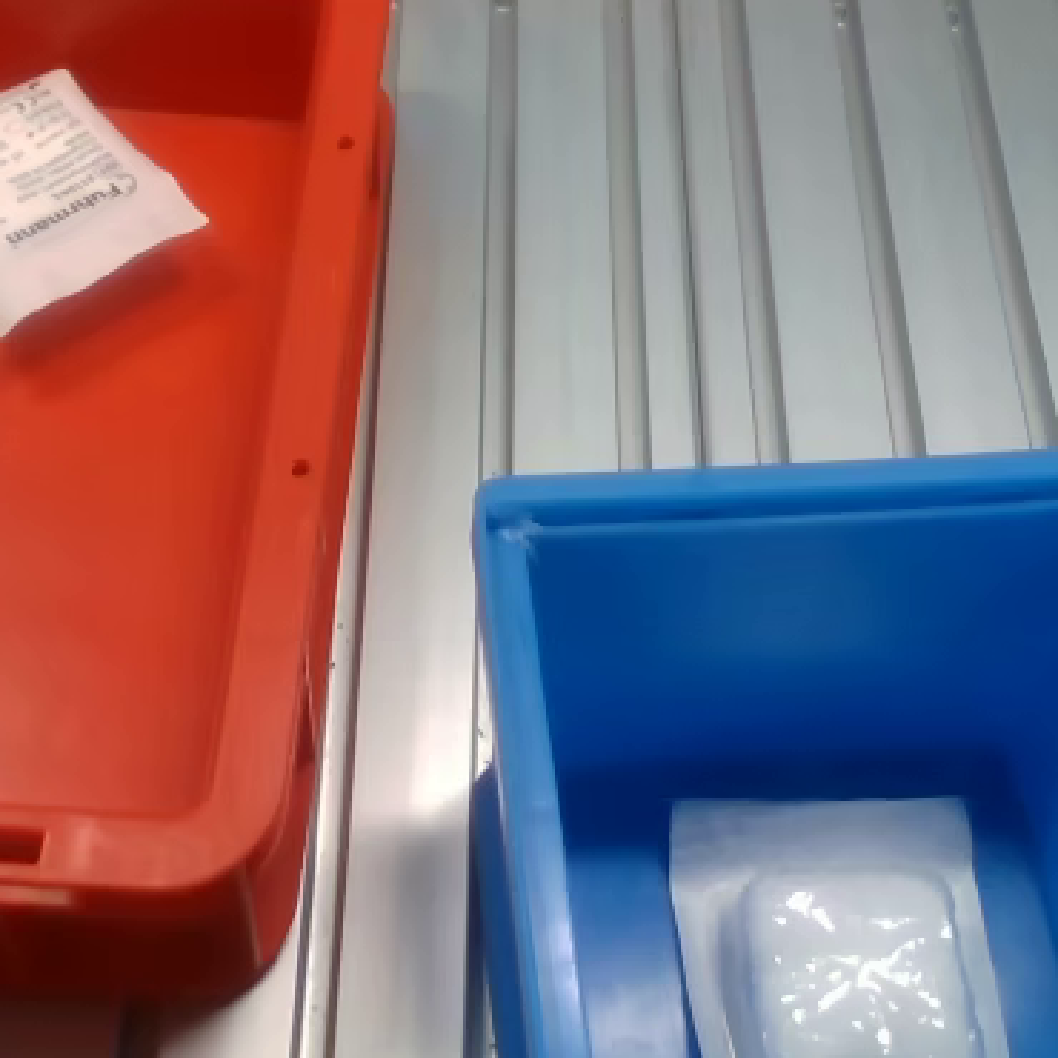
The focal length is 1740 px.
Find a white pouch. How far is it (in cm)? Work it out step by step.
Pixel: (833, 945)
Opposite edges: (682, 939), (985, 936)
Size in pixels = √((985 − 682)² + (939 − 936)²) = 303 px
Actual size ≈ 7.0 cm
Depth = focal length × actual size / size in pixels = 1740 × 7.0 / 303 = 40.2 cm
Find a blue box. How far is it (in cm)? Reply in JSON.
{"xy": [1030, 633], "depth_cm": 39.2}
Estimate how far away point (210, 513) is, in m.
0.480
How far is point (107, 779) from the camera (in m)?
0.435
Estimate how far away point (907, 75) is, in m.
0.595
